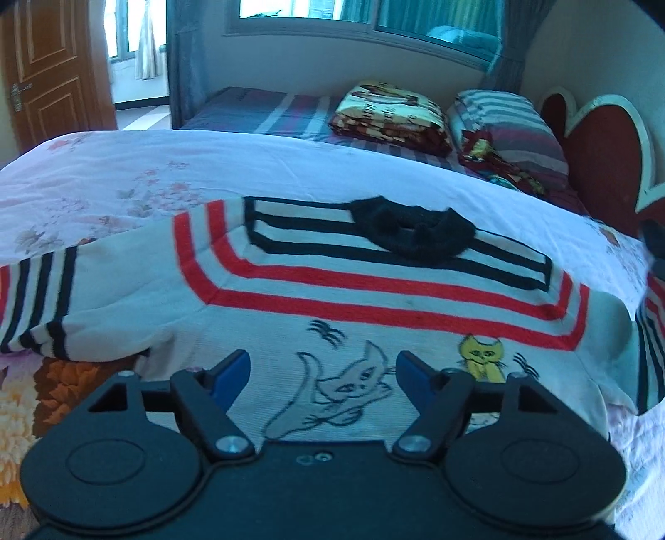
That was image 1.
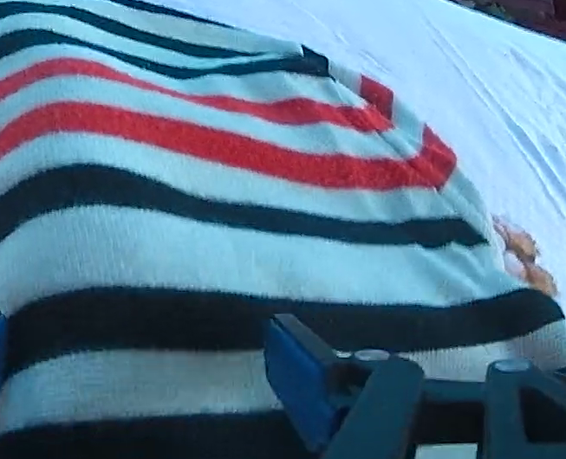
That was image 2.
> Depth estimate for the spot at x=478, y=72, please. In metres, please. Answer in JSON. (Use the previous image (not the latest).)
{"result_m": 1.345}
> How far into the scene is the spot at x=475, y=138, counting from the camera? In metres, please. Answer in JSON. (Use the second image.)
{"result_m": 0.434}
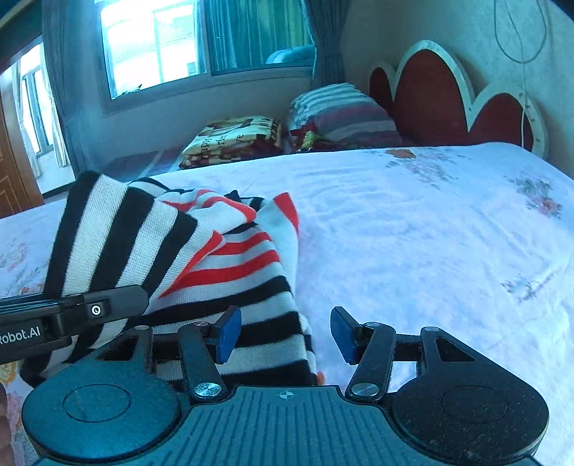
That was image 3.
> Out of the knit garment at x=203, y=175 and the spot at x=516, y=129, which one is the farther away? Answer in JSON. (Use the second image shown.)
{"result": "spot at x=516, y=129"}
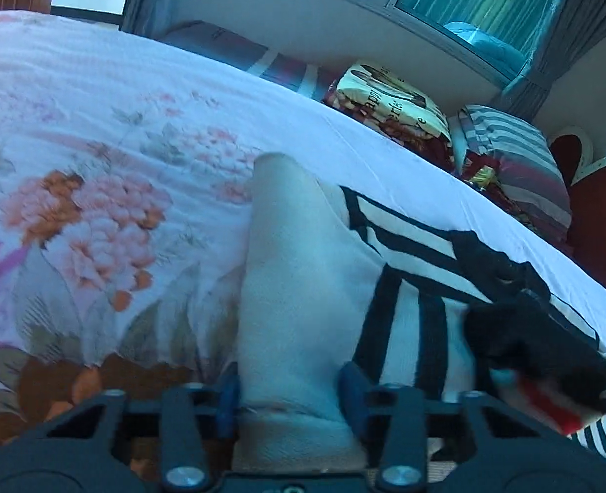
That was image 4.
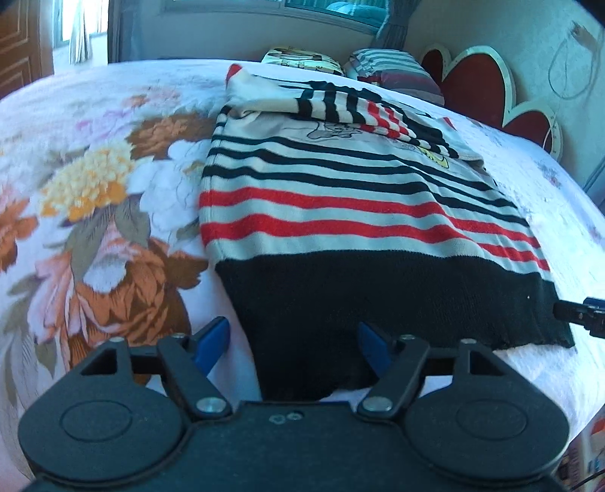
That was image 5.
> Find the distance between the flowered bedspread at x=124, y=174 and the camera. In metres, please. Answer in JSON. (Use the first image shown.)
{"result_m": 0.387}
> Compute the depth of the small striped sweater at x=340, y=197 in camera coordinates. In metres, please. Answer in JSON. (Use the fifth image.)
{"result_m": 0.245}
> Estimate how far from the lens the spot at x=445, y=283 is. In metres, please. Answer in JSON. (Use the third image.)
{"result_m": 0.216}
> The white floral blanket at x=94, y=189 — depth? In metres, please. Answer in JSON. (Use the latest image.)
{"result_m": 0.194}
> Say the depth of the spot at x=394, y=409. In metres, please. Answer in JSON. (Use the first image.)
{"result_m": 0.205}
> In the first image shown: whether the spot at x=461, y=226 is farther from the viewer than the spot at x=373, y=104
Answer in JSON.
{"result": false}
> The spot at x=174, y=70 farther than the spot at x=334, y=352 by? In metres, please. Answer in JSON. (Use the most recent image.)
{"result_m": 0.323}
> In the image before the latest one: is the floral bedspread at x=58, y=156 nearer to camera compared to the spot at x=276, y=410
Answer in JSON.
{"result": false}
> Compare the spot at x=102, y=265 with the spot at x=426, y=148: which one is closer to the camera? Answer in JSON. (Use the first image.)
{"result": "spot at x=102, y=265"}
